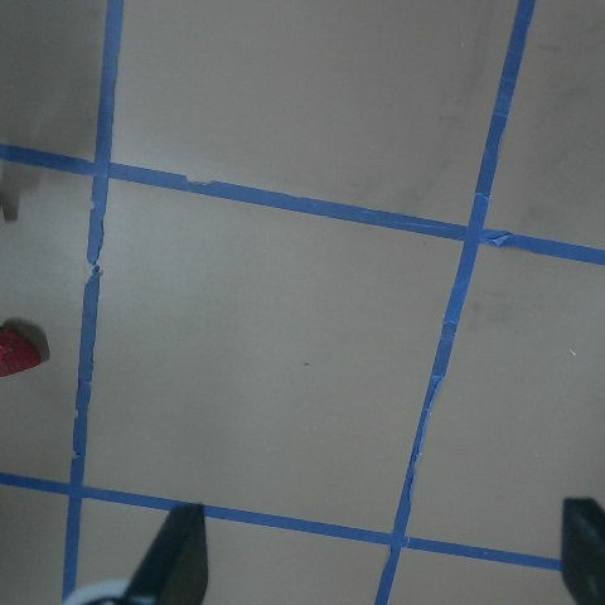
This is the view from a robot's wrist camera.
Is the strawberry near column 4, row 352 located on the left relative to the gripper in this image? yep
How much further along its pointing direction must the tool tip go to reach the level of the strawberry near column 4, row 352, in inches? Around 8.5 in forward.
